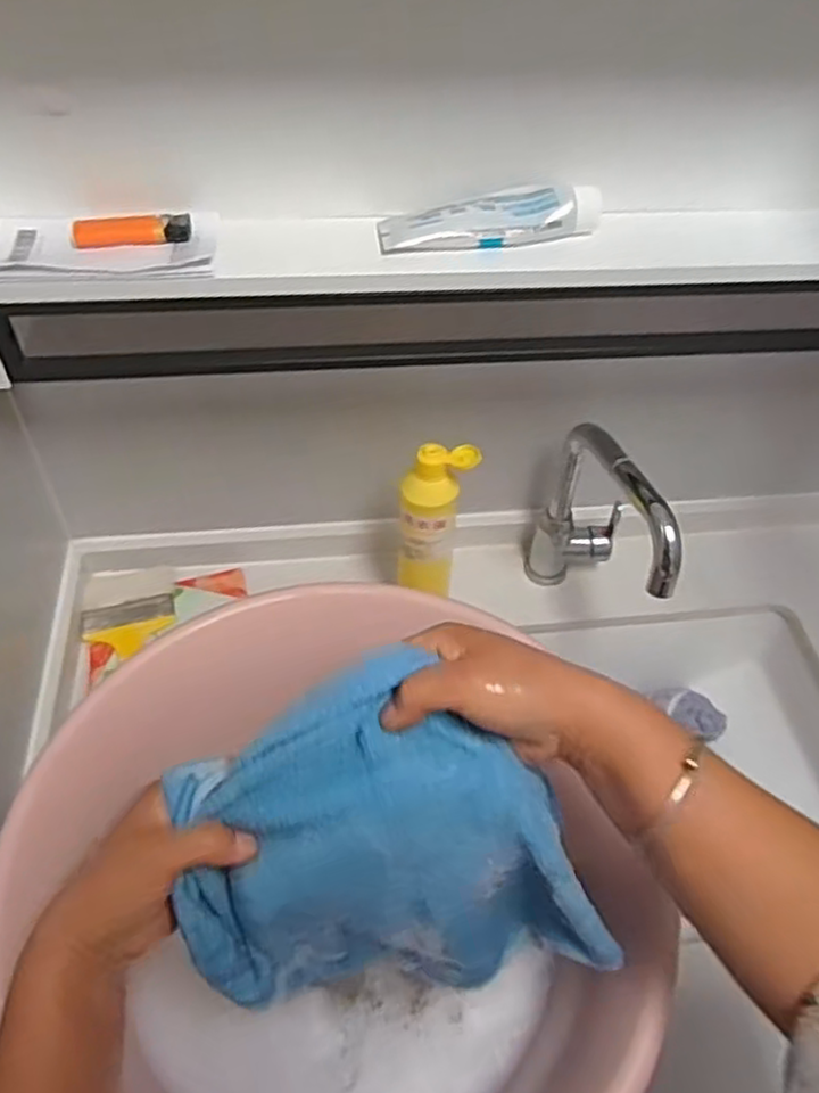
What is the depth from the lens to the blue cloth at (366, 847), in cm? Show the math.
Edge pixels: (176, 930), (611, 933)
Actual span parallel to the image plane ≈ 24.0 cm
Span in pixels = √((611 - 176)² + (933 - 930)²) = 435 px
Focal length ≈ 820 px
Distance = focal length × actual span / span in pixels = 820 × 24.0 / 435 = 45.2 cm
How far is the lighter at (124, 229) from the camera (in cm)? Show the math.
Edge pixels: (70, 234), (193, 227)
Actual span parallel to the image plane ≈ 8.8 cm
Span in pixels = √((193 - 70)² + (234 - 227)²) = 123 px
Distance = focal length × actual span / span in pixels = 820 × 8.8 / 123 = 58.7 cm
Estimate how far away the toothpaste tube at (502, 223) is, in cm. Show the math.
Edge pixels: (377, 236), (602, 204)
Actual span parallel to the image plane ≈ 16.8 cm
Span in pixels = √((602 - 377)² + (236 - 204)²) = 227 px
Distance = focal length × actual span / span in pixels = 820 × 16.8 / 227 = 60.7 cm
